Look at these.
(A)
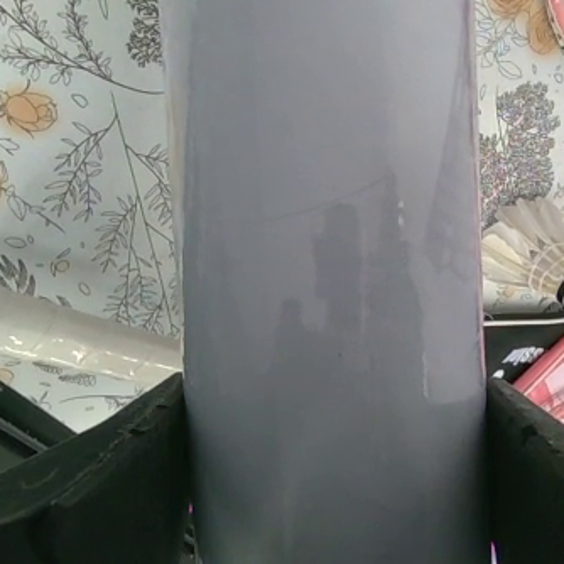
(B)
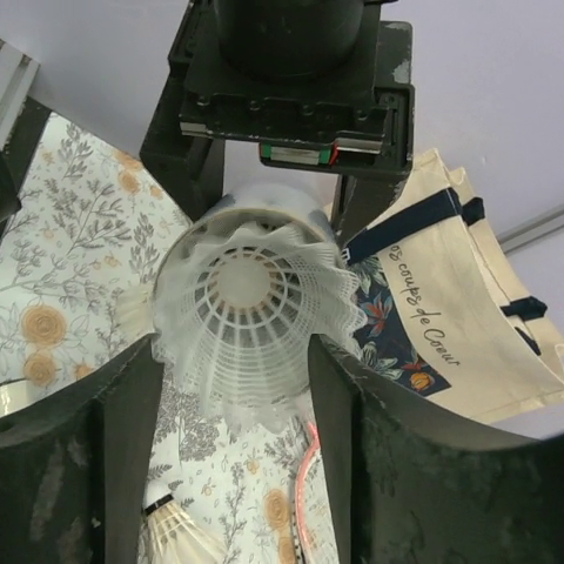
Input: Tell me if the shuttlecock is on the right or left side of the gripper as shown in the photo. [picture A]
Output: right
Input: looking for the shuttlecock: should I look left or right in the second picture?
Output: left
